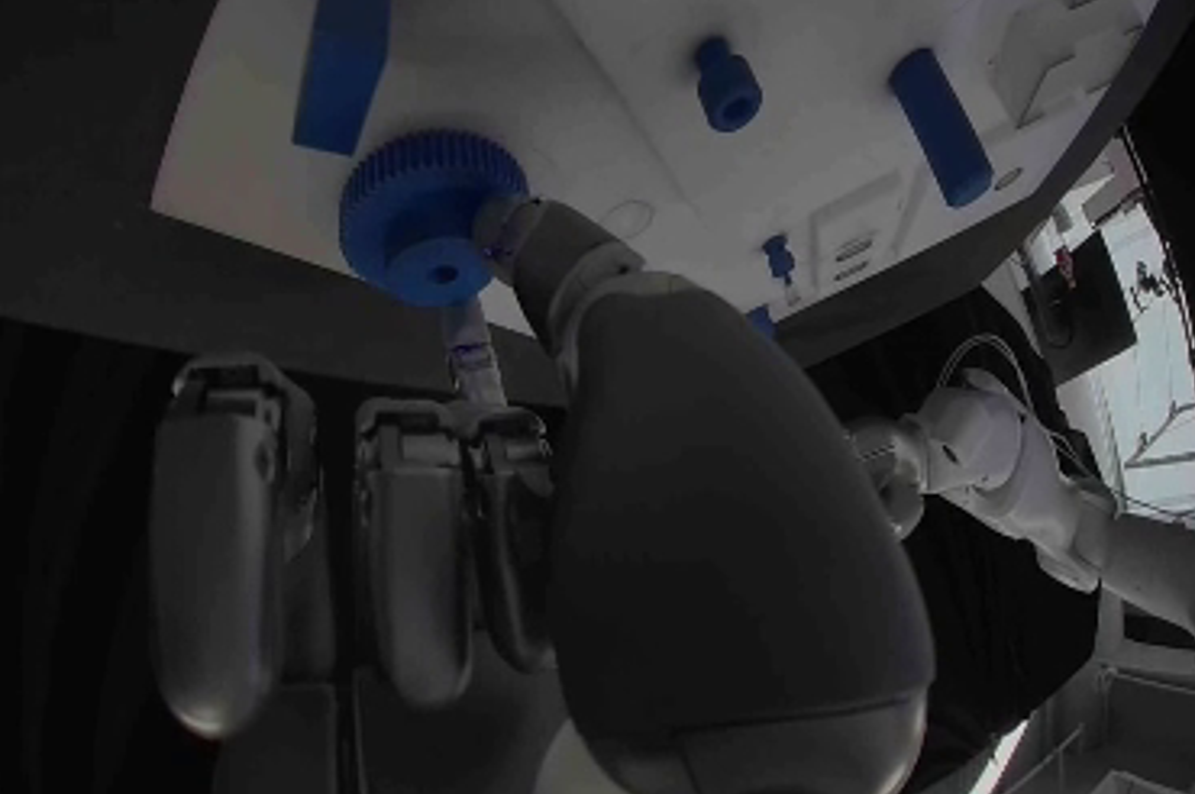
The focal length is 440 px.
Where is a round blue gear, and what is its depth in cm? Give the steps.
Location: (408, 211)
Edge pixels: (390, 291), (461, 132)
Span in pixels = √((461 - 390)² + (291 - 132)²) = 174 px
True span ≈ 4.7 cm
Distance = focal length × true span / span in pixels = 440 × 4.7 / 174 = 11.9 cm
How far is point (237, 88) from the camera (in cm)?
7.5
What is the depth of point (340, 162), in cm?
10.6
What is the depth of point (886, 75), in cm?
9.9
